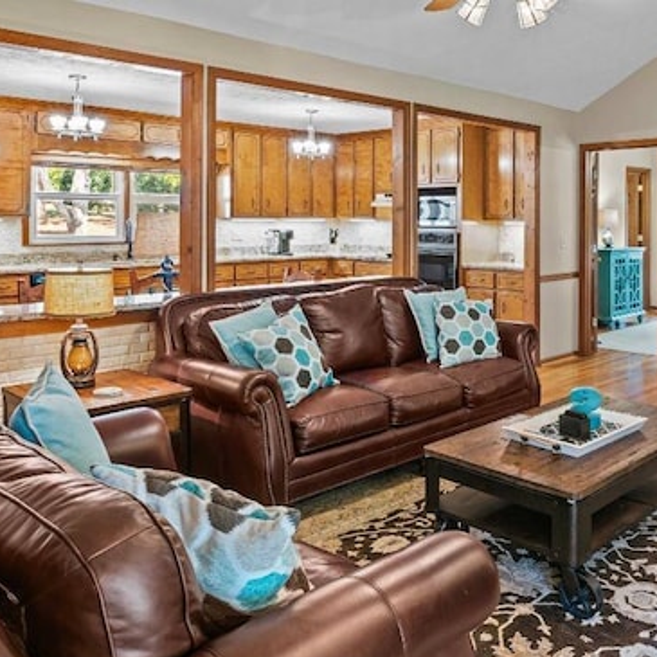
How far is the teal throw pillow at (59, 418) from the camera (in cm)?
186.1
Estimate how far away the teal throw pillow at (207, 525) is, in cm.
142.4
